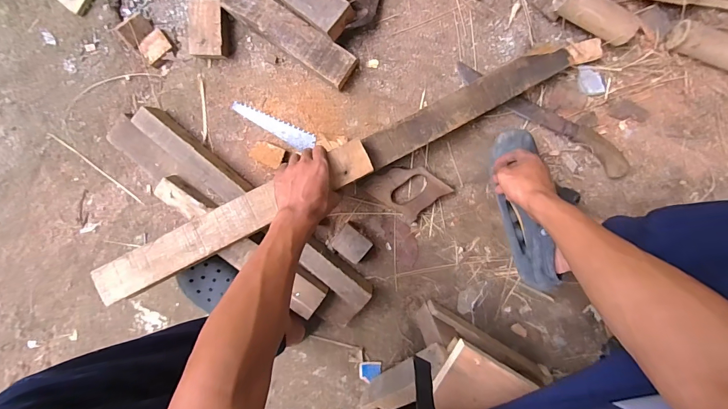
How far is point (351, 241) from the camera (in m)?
0.67
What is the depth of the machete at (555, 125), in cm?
67.6
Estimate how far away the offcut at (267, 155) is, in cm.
69.2
